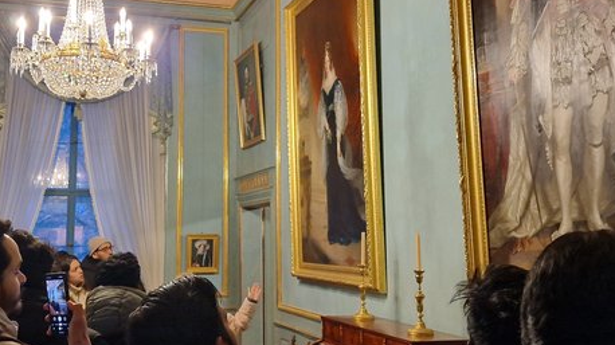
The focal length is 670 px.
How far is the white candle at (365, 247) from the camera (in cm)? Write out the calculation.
Edges: (365, 231), (364, 266)
True size ~ 26.8 cm
Size in pixels = sqrt((365 - 364)**2 + (266 - 231)**2) = 35 px
Distance from the camera = focal length * true size / size in pixels = 670 * 26.8 / 35 = 513.0 cm
